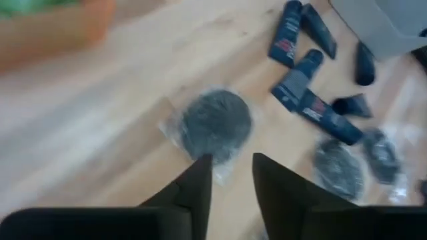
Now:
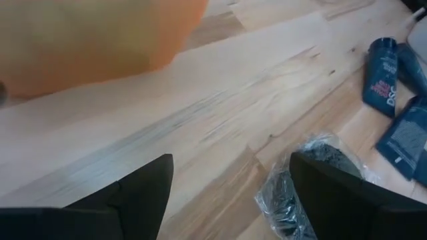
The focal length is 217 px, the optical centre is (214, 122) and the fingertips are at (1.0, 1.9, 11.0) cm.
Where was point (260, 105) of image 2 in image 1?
[176, 65]
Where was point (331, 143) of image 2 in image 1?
[230, 89]
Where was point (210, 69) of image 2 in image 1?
[136, 41]
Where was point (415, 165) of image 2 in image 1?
[298, 102]
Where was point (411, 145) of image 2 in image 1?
[296, 87]
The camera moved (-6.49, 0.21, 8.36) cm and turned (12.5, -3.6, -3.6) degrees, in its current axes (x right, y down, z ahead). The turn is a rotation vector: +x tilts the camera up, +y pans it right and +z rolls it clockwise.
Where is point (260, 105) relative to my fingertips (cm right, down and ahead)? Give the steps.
Same point in image 1: (176, 65)
Lens distortion: small
With the camera's turn undone = (176, 65) rotated by (-12.5, 3.6, 3.6) degrees = (193, 112)
Disparity in x = 193 - 260 = -67 px
Pixels from centre = 193 - 214 = -21 px
Depth = (focal length * move right - pixels from centre * move ahead) / disparity = (217 * (-6.49) - (-21) * 8.36) / (-67) = (-1408.33 - (-175.56)) / (-67) = -1232.77 / (-67) = 18.4 cm
Right of the camera = (x - centre x) * depth / focal length = (260 - 214) * 18.4 / 217 = 3.9 cm
Down from the camera = (y - centre y) * depth / focal length = (105 - 122) * 18.4 / 217 = -1.4 cm
From the fingertips = (right, down, depth) - fingertips = (3.9, -1.4, 18.4) - (1.0, 1.9, 11.0) = (2.9, -3.3, 7.4) cm
Would closing now pinch that exact spot? no
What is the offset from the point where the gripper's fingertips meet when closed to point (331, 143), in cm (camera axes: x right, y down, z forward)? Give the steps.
Same point in image 1: (230, 89)
Lens distortion: small
With the camera's turn undone = (230, 89) rotated by (-12.5, 3.6, 3.6) degrees = (244, 138)
Disparity in x = 244 - 331 = -87 px
Pixels from centre = 244 - 214 = 30 px
Depth = (focal length * move right - pixels from centre * move ahead) / disparity = (217 * (-6.49) - 30 * 8.36) / (-87) = (-1408.33 - 250.8) / (-87) = -1659.13 / (-87) = 19.1 cm
Right of the camera = (x - centre x) * depth / focal length = (331 - 214) * 19.1 / 217 = 10.3 cm
Down from the camera = (y - centre y) * depth / focal length = (143 - 122) * 19.1 / 217 = 1.8 cm
From the fingertips = (right, down, depth) - fingertips = (10.3, 1.8, 19.1) - (1.0, 1.9, 11.0) = (9.3, -0.1, 8.1) cm
Would closing now pinch that exact spot? no
